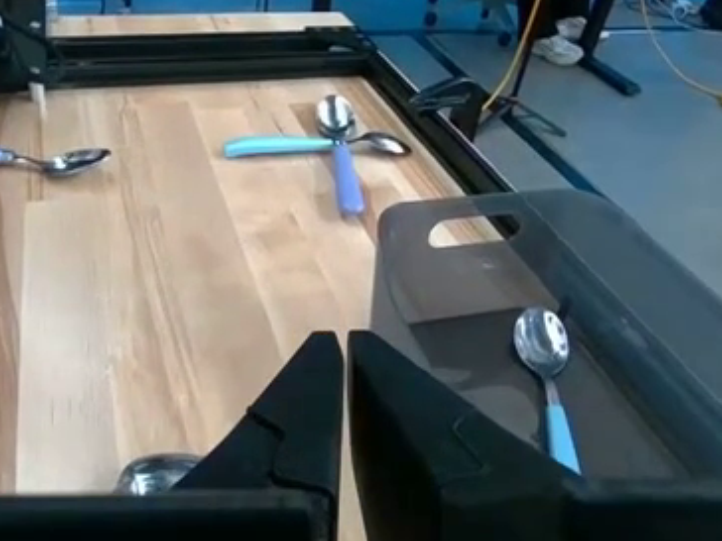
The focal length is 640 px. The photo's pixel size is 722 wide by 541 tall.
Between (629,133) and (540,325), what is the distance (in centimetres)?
257.2

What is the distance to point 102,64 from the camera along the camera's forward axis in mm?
556

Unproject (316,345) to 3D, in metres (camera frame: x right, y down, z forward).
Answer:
(-0.007, 0.011, 0.098)

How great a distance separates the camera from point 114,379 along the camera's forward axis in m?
0.318

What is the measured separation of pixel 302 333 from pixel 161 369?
81 millimetres

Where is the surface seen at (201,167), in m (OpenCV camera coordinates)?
(-0.122, -0.079, 0.479)

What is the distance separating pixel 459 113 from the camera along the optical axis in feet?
1.939

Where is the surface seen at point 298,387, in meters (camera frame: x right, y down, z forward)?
(-0.008, 0.015, 0.081)

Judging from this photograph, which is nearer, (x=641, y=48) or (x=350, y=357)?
(x=350, y=357)

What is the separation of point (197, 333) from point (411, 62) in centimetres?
282.1

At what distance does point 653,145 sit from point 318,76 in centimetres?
234.3

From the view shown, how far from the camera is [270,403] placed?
0.077 meters

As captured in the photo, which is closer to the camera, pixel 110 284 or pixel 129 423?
pixel 129 423

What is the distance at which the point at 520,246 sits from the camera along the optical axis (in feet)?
1.231

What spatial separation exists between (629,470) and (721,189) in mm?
2438

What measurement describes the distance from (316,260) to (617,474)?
0.671 feet

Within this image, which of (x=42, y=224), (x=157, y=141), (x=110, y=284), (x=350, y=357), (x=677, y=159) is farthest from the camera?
(x=677, y=159)

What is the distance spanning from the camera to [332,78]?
63.4 cm

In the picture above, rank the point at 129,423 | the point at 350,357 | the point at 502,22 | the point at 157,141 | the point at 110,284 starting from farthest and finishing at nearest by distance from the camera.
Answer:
1. the point at 502,22
2. the point at 157,141
3. the point at 110,284
4. the point at 129,423
5. the point at 350,357

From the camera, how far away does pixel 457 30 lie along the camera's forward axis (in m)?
3.380

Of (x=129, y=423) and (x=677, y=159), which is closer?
(x=129, y=423)

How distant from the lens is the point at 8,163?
1.452 feet

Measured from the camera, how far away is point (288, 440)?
2.65 inches
